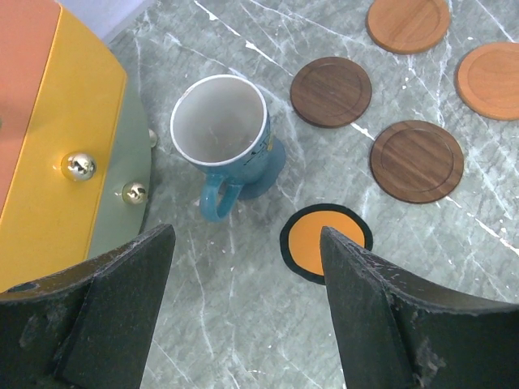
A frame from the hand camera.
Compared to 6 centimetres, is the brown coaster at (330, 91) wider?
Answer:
Yes.
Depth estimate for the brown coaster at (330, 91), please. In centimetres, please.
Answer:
It's about 35.8 centimetres away.
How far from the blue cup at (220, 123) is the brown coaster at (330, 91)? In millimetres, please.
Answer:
I'd say 134 millimetres.
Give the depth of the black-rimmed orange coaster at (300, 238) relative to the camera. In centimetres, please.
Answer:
Roughly 32.7 centimetres.
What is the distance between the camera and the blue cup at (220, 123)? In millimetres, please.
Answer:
Depth: 316 millimetres.
